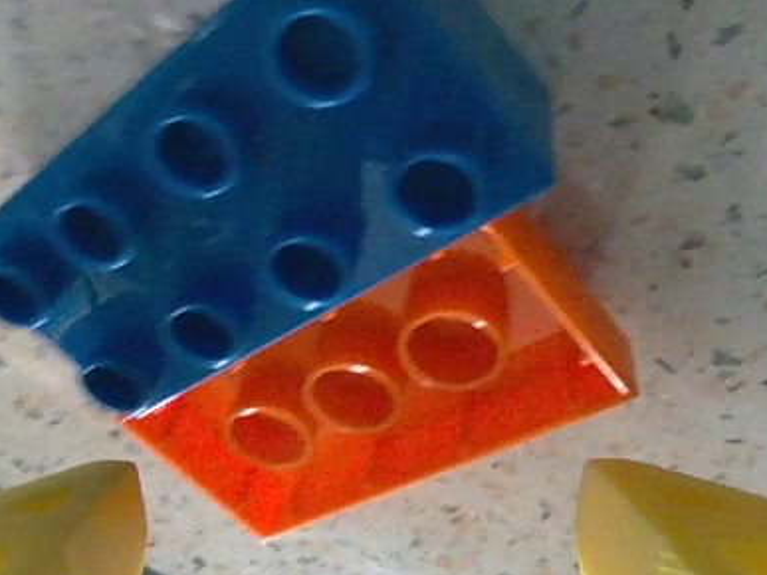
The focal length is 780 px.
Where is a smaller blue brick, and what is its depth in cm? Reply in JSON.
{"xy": [351, 117], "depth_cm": 7.1}
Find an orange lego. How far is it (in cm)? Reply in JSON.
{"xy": [484, 349], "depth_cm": 9.4}
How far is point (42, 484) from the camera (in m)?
0.083
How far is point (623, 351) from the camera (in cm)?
9.3
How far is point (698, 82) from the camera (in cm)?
8.3
